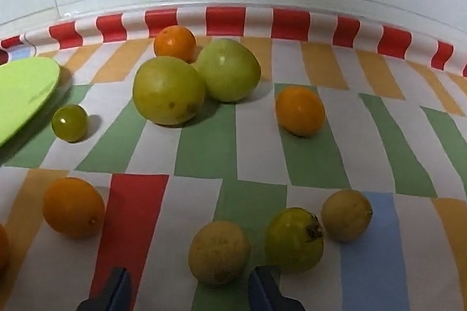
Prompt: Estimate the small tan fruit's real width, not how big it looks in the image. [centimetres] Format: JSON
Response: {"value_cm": 2.5}

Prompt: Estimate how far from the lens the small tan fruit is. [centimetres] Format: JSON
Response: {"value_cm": 11.9}

